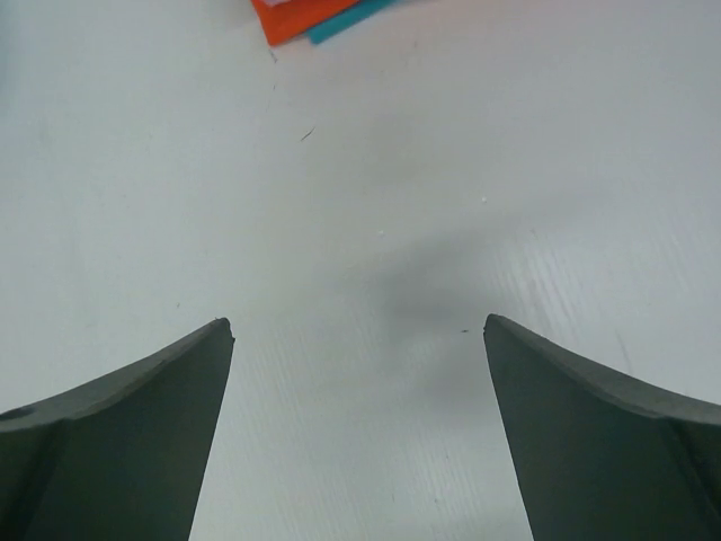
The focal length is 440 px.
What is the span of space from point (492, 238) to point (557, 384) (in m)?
0.20

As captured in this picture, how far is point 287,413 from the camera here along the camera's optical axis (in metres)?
0.31

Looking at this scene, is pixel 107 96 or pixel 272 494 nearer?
pixel 272 494

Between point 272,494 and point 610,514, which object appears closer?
point 610,514

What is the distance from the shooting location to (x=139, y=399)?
0.09 meters

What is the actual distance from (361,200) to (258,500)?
0.770 ft

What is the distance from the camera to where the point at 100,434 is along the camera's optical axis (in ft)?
0.24

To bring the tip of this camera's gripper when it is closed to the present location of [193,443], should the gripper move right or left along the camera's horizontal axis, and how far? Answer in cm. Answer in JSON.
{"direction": "left", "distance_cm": 4.4}

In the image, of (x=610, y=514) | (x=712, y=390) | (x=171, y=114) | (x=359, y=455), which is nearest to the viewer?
(x=610, y=514)

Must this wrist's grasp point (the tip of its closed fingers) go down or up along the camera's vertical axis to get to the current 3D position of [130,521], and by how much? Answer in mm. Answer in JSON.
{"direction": "down", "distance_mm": 31}

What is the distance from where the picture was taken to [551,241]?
0.28m

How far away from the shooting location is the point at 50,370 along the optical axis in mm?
370

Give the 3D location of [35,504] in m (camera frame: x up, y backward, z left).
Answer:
(-0.033, -0.061, 0.047)

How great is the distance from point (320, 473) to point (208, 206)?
0.22 metres

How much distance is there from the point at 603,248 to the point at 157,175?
338mm

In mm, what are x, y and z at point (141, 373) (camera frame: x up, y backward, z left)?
(-23, -95, 49)

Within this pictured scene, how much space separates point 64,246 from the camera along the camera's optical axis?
37.8 cm

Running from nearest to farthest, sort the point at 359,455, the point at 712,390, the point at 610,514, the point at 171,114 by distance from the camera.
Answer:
the point at 610,514, the point at 712,390, the point at 359,455, the point at 171,114

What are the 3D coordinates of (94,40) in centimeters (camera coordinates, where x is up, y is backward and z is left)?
(20.3, -37.9, 23.7)

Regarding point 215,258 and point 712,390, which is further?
point 215,258

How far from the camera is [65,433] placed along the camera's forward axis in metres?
0.07

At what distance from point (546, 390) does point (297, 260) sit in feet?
0.79

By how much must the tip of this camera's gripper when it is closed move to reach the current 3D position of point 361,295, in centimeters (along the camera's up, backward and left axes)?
(0.1, -15.5, 0.0)

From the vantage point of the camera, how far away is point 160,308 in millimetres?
349

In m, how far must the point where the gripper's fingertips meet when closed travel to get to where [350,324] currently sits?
0.16

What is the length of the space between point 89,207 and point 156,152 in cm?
8.1

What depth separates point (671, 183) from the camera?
0.26 meters
